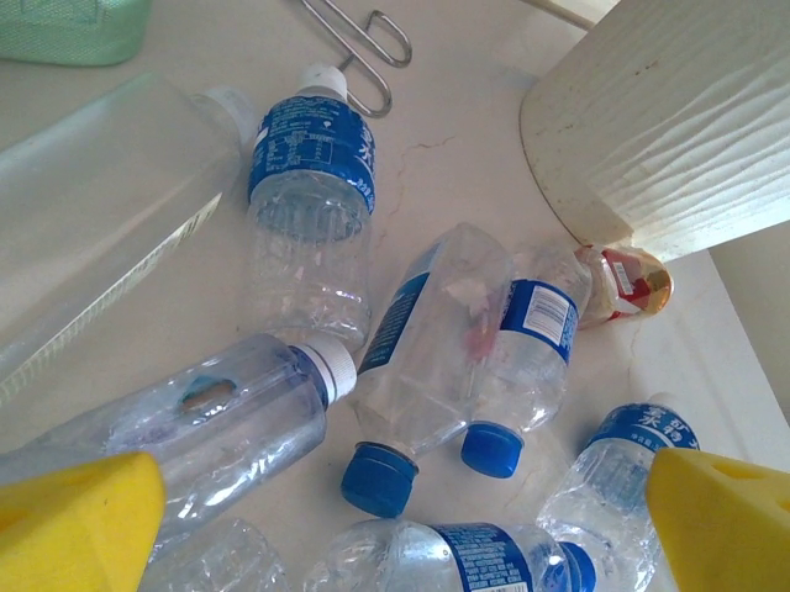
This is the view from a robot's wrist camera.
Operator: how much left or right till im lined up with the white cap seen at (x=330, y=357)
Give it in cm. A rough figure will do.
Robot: left 3
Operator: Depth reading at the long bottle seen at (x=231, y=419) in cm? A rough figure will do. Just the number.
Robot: 18
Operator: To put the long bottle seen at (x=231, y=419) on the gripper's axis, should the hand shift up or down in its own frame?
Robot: down
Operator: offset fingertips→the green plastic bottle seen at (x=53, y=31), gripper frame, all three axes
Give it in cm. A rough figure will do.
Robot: left 15 / up 8 / forward 17
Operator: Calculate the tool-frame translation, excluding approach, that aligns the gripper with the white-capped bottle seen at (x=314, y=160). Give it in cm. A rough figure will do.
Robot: left 4 / up 3
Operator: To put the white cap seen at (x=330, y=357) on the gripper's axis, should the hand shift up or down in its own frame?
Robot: down
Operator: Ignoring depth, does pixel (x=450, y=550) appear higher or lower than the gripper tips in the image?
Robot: lower
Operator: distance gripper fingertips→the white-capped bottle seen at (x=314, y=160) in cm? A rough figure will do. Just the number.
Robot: 17
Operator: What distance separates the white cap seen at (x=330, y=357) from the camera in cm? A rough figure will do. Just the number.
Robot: 21
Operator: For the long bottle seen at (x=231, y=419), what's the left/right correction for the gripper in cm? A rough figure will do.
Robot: left 6
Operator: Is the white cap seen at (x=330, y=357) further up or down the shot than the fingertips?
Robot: up
